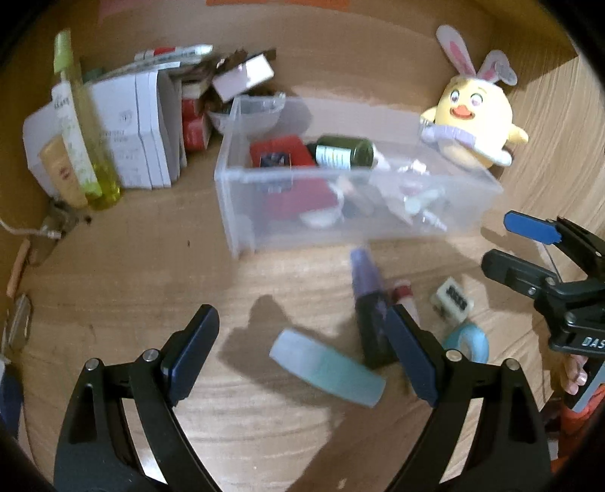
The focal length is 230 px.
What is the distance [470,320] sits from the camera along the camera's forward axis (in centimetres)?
15.4

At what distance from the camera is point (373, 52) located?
26.9 centimetres

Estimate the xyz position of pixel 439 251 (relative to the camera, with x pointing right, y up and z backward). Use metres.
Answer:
(0.137, -0.007, -0.201)

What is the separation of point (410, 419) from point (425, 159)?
0.309m

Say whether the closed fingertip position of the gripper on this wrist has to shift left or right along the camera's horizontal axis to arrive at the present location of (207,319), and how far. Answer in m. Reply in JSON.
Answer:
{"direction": "left", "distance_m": 0.041}

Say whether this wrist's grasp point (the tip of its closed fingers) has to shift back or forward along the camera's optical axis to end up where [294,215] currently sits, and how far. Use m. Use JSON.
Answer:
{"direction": "forward", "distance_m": 0.024}

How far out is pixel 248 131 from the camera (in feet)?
0.810

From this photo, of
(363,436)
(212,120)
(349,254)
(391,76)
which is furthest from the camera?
(391,76)

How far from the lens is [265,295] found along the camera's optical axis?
158mm

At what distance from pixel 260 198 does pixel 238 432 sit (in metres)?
0.141

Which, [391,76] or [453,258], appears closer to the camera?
[453,258]

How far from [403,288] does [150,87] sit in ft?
0.885

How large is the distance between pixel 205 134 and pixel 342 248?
0.217 metres

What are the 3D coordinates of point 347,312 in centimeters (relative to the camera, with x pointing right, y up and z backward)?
(3.2, -4.7, -15.6)

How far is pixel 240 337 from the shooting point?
0.137 metres

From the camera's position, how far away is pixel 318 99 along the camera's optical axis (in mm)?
227

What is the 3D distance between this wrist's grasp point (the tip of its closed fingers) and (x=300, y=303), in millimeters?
28

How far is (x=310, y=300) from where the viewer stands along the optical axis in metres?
0.160

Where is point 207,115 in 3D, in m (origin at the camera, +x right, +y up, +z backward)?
(-0.122, 0.165, -0.247)

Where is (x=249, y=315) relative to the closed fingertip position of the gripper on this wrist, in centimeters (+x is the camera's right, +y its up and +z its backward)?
(-3.5, -1.3, -1.7)

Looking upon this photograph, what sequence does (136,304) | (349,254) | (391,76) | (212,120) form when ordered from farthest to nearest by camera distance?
(391,76) > (212,120) > (349,254) > (136,304)

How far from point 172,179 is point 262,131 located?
11.9 cm

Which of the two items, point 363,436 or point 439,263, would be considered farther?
point 439,263

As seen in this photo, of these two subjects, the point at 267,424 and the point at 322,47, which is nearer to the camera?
the point at 267,424

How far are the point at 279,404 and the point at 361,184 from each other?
0.470ft

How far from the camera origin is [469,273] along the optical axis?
7.35 inches

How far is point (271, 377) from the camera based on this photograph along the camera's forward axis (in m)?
0.123
